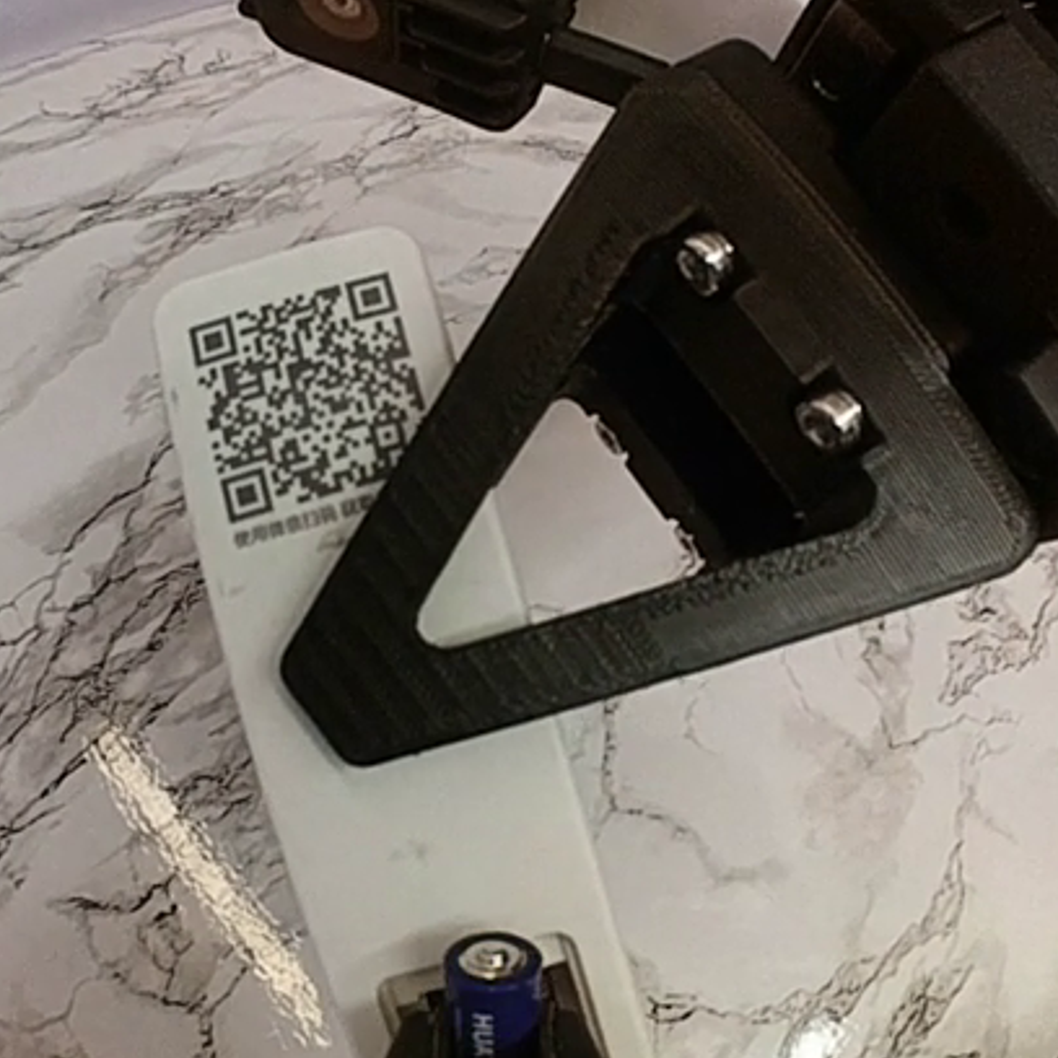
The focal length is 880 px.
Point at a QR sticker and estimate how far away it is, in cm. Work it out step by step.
Pixel: (304, 374)
Endpoints: (210, 434), (419, 382)
Span in pixels = √((419 - 210)² + (434 - 382)²) = 215 px
Actual span ≈ 2.5 cm
Depth = focal length · actual span / span in pixels = 880 · 2.5 / 215 = 10.2 cm
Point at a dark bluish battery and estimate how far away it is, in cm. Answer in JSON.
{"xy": [496, 971], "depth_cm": 8.4}
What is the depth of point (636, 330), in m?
0.111
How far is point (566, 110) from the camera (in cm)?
45.0
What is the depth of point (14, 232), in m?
0.328
